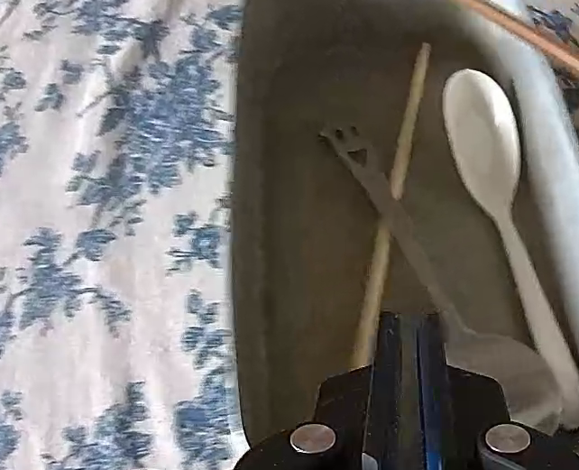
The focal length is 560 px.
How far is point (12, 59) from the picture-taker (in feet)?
0.956

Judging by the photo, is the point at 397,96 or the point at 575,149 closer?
the point at 575,149

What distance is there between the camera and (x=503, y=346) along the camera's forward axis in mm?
193

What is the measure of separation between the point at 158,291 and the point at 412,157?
0.123m

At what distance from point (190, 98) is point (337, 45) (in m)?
0.077

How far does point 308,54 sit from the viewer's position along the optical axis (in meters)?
0.263

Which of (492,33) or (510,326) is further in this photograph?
(492,33)

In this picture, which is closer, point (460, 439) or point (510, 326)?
point (460, 439)

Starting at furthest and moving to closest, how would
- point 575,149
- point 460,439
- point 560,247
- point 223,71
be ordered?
point 223,71 > point 560,247 > point 575,149 > point 460,439

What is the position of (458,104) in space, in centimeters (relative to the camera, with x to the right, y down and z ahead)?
(7.1, -5.6, 22.4)

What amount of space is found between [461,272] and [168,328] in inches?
4.64

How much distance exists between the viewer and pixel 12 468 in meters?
0.191

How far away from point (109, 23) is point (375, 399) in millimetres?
282

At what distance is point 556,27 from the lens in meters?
0.275

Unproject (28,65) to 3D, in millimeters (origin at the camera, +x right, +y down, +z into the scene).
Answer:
(-156, -92, 288)

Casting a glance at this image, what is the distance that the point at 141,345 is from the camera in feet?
0.693

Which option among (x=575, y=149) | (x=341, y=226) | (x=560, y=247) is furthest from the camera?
(x=341, y=226)

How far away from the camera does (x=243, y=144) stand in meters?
0.199

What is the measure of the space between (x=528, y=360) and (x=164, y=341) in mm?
137

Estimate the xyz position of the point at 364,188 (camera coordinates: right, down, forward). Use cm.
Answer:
(3.2, -2.0, 23.3)

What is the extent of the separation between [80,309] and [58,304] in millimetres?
12

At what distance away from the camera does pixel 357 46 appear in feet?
0.864

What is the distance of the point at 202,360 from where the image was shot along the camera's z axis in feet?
0.680
